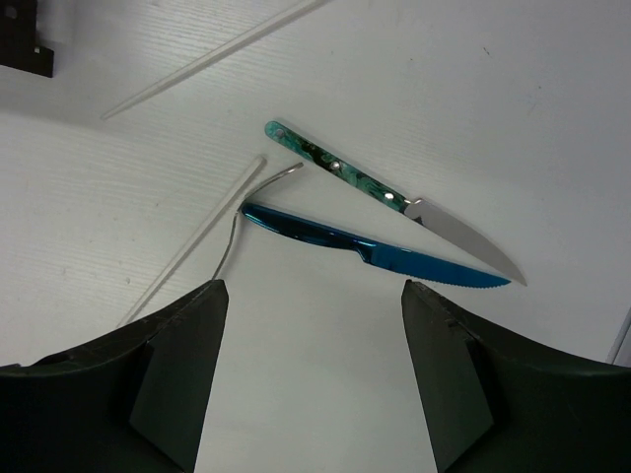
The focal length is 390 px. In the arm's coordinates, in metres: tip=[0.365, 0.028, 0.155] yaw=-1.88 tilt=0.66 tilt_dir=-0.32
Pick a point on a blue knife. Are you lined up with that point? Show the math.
Blue knife: at (392, 258)
Going straight down, the gripper lands at: (314, 224)
Offset right in the picture ≈ 0.061 m
Offset up in the picture ≈ -0.029 m
Picture right, in the arm's axes = (cos(yaw), sin(yaw)) = (cos(-1.88), sin(-1.88)) = (-0.304, -0.953)
Picture up, in the arm's axes = (-sin(yaw), cos(yaw)) = (0.953, -0.304)
Move = offset right · picture right + offset up · picture up = 0.061 · (-0.304, -0.953) + (-0.029) · (0.953, -0.304) = (-0.046, -0.049) m
New position = tip + move = (0.365, 0.028) + (-0.046, -0.049) = (0.319, -0.021) m
Distance to move = √((-0.046)² + (-0.049)²) = 0.067 m
Lined up (within 0.02 m)? 0.067 ≥ 0.02, so no
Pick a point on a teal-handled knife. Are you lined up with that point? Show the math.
Teal-handled knife: at (419, 211)
Going straight down, the gripper lands at: (314, 224)
Offset right in the picture ≈ 0.080 m
Offset up in the picture ≈ 0.008 m
Picture right, in the arm's axes = (cos(yaw), sin(yaw)) = (cos(-1.88), sin(-1.88)) = (-0.304, -0.953)
Picture up, in the arm's axes = (-sin(yaw), cos(yaw)) = (0.953, -0.304)
Move = offset right · picture right + offset up · picture up = 0.080 · (-0.304, -0.953) + 0.008 · (0.953, -0.304) = (-0.017, -0.079) m
New position = tip + move = (0.365, 0.028) + (-0.017, -0.079) = (0.348, -0.051) m
Distance to move = √((-0.017)² + (-0.079)²) = 0.081 m
Lined up (within 0.02 m)? 0.081 ≥ 0.02, so no
